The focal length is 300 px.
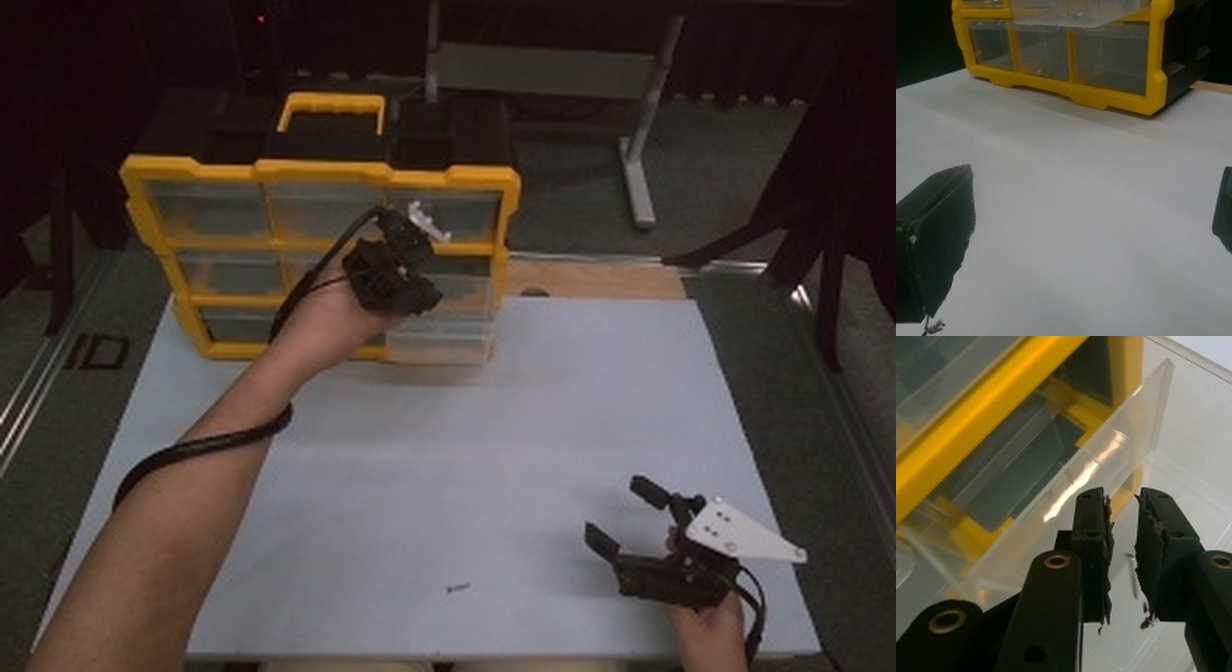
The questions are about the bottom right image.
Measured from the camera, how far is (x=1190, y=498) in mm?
288

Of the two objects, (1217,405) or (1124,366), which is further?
(1124,366)

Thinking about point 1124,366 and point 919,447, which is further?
point 1124,366

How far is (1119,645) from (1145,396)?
0.213m

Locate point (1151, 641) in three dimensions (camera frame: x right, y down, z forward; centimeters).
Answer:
(7.5, 11.8, 25.2)

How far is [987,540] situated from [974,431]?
9.5cm

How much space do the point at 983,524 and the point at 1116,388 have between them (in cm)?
11.3

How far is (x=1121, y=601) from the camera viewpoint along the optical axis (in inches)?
10.56

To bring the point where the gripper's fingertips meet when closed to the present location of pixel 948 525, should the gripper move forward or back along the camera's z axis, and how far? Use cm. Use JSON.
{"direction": "forward", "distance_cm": 6.4}

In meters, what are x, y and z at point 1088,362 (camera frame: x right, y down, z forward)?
(0.014, -0.077, 0.163)

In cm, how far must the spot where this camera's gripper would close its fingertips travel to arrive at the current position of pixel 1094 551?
3.9

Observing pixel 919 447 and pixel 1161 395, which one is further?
pixel 1161 395

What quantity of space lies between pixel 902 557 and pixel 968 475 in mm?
98

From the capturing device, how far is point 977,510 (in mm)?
198

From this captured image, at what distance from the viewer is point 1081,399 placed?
202 millimetres

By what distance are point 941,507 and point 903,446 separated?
0.100 metres

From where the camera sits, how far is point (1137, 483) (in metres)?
0.283

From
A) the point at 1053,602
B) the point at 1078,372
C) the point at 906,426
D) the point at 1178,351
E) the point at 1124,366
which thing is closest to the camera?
the point at 1053,602

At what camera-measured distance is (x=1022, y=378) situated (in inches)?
4.16

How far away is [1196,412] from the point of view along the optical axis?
0.439 ft

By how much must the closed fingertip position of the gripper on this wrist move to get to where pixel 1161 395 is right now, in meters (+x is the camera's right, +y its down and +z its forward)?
(0.023, -0.057, 0.021)

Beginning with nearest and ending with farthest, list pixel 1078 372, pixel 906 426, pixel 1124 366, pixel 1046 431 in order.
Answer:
1. pixel 906 426
2. pixel 1124 366
3. pixel 1078 372
4. pixel 1046 431

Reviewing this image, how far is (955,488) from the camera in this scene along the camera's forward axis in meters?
0.198

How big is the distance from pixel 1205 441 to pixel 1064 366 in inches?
3.76

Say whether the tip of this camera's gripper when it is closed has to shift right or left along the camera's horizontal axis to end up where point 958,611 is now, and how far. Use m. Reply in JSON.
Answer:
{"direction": "left", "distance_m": 0.042}

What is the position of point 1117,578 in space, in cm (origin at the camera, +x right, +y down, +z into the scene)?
(5.0, 6.9, 27.6)

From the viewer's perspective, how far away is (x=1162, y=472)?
304 millimetres
